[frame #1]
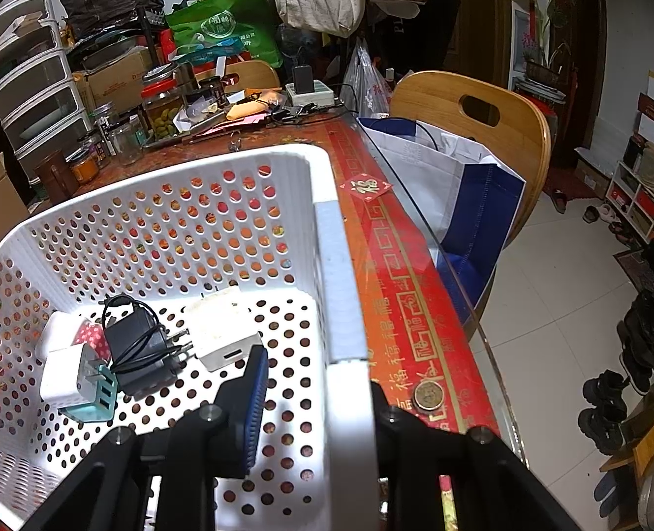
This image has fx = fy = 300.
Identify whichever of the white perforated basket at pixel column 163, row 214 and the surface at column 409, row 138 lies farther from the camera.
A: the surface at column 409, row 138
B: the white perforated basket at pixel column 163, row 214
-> A: the surface at column 409, row 138
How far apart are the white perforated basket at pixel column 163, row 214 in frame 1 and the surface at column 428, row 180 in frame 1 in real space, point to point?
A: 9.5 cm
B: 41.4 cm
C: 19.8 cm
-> B: 41.4 cm
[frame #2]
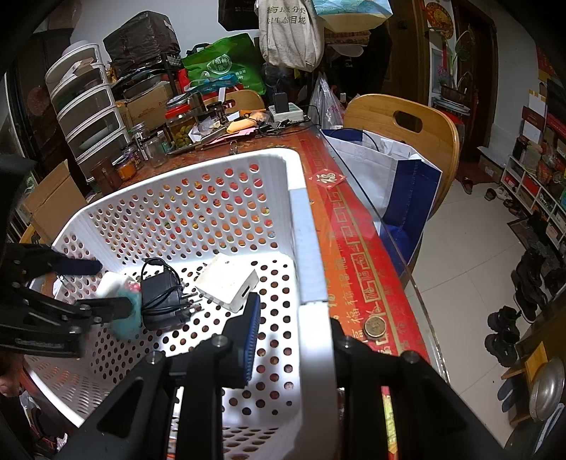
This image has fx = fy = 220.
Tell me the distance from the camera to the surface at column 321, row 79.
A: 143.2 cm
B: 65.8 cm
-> B: 65.8 cm
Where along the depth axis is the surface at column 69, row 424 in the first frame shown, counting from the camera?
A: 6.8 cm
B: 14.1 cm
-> B: 14.1 cm
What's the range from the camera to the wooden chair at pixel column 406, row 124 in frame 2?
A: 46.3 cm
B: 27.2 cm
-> A: 46.3 cm
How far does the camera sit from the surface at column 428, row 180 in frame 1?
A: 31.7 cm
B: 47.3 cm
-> B: 47.3 cm
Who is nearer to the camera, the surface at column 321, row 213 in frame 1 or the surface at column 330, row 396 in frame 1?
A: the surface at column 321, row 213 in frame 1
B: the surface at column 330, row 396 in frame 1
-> B: the surface at column 330, row 396 in frame 1
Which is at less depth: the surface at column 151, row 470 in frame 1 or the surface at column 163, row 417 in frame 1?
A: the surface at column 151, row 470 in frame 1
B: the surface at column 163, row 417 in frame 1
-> A: the surface at column 151, row 470 in frame 1
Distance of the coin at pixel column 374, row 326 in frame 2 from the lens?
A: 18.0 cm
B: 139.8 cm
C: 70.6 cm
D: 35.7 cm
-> A: 18.0 cm
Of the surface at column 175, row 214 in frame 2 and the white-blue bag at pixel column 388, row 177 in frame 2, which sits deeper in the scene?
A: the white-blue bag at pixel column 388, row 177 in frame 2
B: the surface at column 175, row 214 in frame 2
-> A: the white-blue bag at pixel column 388, row 177 in frame 2
